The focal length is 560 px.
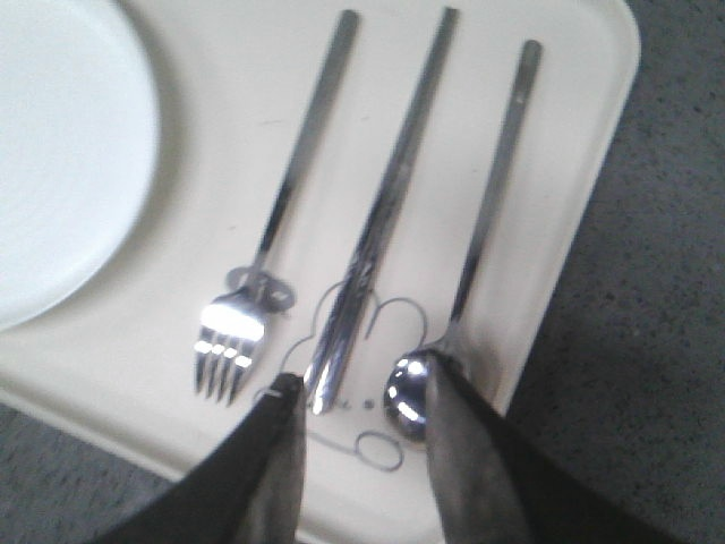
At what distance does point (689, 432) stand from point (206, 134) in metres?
0.242

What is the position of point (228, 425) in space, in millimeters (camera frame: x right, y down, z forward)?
(-56, 71, 239)

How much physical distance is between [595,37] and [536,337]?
0.133 meters

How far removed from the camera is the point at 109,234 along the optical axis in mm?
241

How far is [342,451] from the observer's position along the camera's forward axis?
23.5 centimetres

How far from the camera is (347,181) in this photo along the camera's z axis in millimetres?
248

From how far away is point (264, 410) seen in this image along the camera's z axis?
9.5 centimetres

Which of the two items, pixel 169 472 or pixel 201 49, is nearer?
pixel 169 472

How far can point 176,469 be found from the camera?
0.769ft

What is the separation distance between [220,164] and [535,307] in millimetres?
150

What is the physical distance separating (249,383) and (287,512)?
15.4 centimetres

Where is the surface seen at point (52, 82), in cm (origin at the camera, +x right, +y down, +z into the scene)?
(-14.0, -8.1, 25.7)

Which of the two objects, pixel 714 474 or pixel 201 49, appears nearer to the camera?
pixel 714 474

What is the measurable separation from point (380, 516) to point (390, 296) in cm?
9.0

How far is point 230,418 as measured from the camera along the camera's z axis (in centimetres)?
23.9

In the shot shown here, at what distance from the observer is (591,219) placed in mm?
242

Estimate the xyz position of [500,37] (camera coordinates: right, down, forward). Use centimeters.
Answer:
(6.3, -9.8, 25.1)

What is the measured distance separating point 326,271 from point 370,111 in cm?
7.4

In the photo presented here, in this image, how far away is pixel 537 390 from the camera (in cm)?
23.5

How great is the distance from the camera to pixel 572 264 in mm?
241
